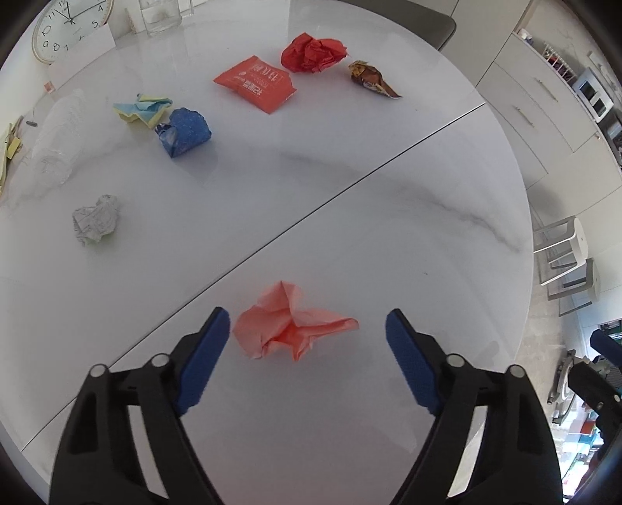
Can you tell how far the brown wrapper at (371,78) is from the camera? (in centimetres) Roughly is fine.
Its depth is about 20 cm.

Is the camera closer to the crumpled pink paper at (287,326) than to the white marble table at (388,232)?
Yep

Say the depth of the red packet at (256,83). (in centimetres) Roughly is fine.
It's roughly 18 cm from the lens.

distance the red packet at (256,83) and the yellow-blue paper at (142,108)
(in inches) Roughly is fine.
It comes to 5 in.

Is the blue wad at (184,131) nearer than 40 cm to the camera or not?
Yep

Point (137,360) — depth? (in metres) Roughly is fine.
The depth is 0.12 m.

